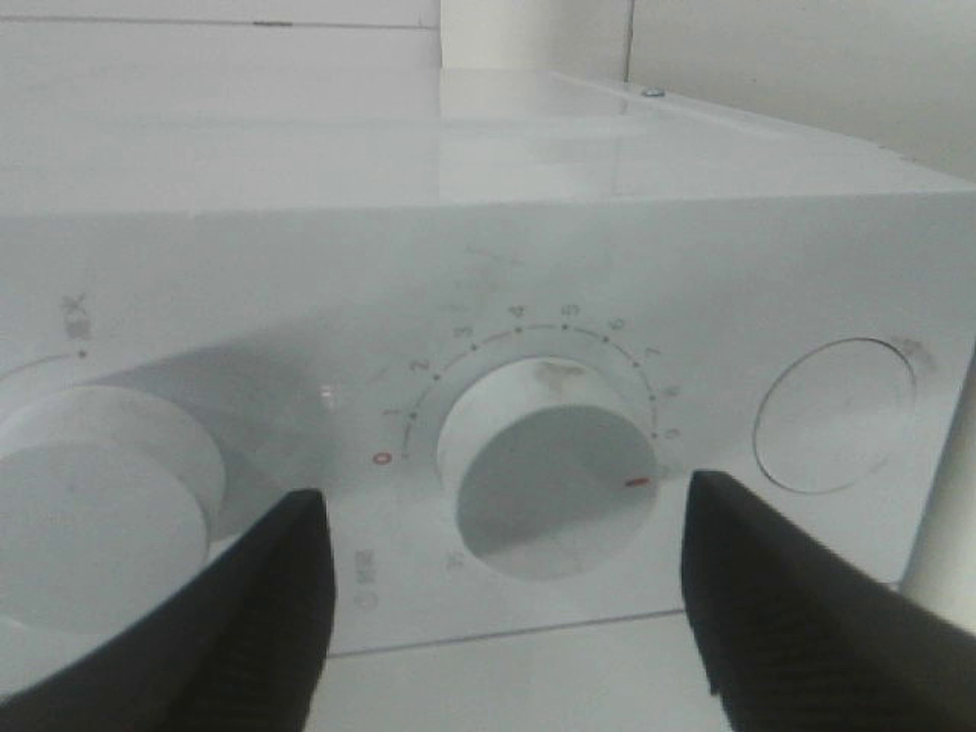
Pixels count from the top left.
Where do I need to move, side to side and up and down, to be pointing at the round push button @ 834,415? Use m. right 0.07 m and up 0.00 m
Is 0.03 m more than the distance from the fingertips to the numbered dial @ 542,465? yep
what's the forward distance to the round push button @ 834,415 from the fingertips along the tool axis
Use m. 0.03 m
